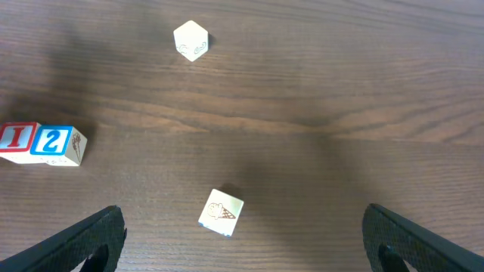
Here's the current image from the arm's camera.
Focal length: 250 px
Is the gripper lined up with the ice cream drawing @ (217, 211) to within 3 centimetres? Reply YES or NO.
NO.
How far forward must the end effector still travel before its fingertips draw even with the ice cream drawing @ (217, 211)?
It's 9.0 centimetres.
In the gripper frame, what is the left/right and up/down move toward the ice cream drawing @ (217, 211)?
Go 1.9 centimetres to the left and 7.4 centimetres down.
